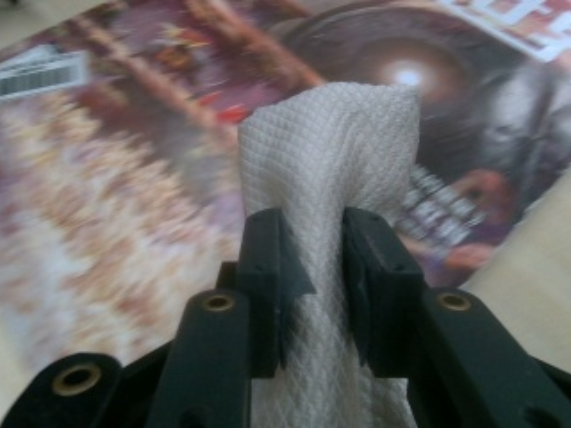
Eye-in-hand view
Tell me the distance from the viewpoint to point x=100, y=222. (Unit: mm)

approx. 120mm

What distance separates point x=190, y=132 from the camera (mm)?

approx. 137mm

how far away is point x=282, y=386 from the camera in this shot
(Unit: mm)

approx. 76mm

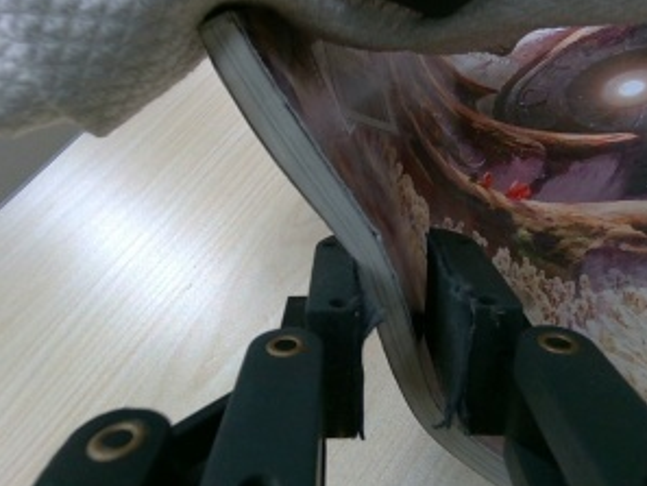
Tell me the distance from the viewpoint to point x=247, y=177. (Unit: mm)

approx. 290mm

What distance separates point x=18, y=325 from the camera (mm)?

approx. 310mm

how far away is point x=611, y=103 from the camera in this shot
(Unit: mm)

approx. 169mm

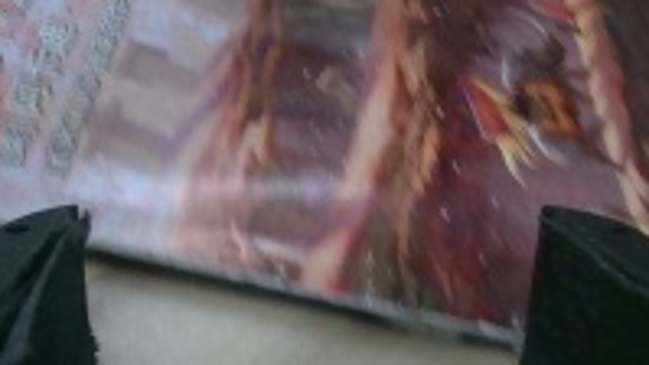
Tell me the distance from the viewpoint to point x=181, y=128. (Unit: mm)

approx. 120mm

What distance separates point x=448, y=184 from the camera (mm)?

approx. 128mm

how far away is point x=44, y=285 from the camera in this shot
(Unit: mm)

approx. 72mm

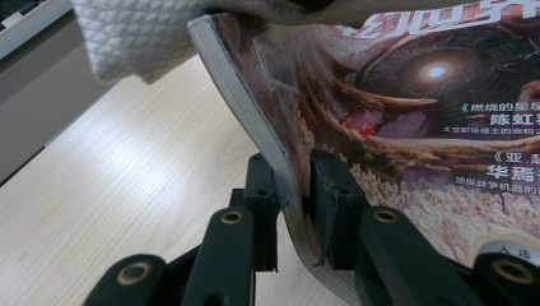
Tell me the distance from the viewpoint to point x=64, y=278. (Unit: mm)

approx. 221mm

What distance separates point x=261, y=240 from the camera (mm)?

approx. 75mm

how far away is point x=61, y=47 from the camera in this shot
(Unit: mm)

approx. 1371mm

